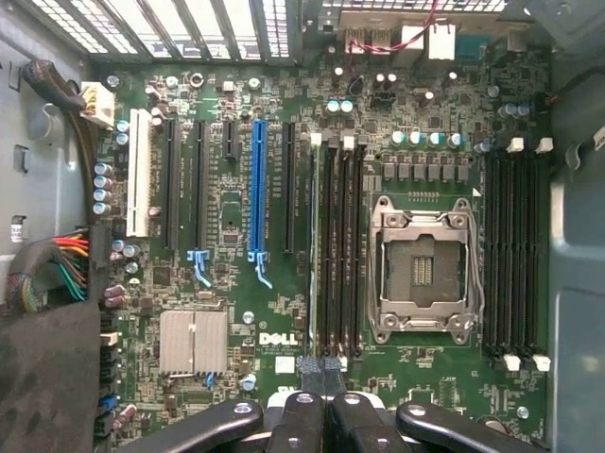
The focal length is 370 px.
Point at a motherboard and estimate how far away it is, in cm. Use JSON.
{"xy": [345, 208], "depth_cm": 26.1}
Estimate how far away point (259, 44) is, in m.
0.24
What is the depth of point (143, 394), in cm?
26.0
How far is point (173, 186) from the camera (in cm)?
25.4
